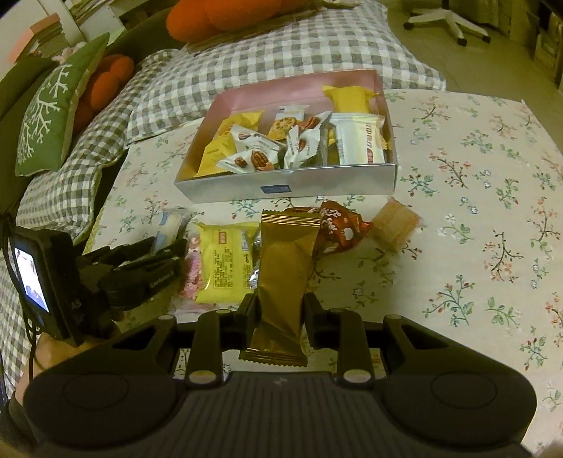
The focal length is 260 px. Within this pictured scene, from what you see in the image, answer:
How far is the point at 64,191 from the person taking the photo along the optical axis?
1.216 feet

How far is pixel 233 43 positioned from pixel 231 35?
2.1 centimetres

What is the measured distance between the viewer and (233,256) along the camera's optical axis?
0.760 feet

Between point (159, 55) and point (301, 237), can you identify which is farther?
point (159, 55)

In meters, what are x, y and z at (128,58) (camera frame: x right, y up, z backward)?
(-0.430, 0.516, -0.522)

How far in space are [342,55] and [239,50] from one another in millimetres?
183

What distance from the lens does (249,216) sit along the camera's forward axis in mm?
291

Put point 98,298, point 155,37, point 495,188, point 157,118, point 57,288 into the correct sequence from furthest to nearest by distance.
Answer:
point 155,37
point 157,118
point 495,188
point 98,298
point 57,288

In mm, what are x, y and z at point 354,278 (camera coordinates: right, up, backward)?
(66, -34, -221)

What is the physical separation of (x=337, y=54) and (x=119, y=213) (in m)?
0.423

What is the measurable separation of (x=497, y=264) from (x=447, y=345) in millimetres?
197

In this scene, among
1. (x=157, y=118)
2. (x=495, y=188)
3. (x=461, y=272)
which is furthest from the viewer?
(x=157, y=118)

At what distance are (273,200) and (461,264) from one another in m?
0.208

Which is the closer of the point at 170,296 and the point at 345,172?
the point at 345,172

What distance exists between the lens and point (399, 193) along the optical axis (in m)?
0.246

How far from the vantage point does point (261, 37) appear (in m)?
0.382

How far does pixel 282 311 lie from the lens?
0.129 meters

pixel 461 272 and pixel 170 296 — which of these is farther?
pixel 170 296

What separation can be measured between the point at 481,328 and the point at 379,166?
0.562 feet

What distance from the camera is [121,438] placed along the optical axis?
3.1 centimetres

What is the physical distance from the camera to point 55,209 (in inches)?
15.37

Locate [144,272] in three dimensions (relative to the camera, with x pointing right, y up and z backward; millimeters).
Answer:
(-115, -28, -202)

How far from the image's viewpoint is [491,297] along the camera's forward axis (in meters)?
0.172
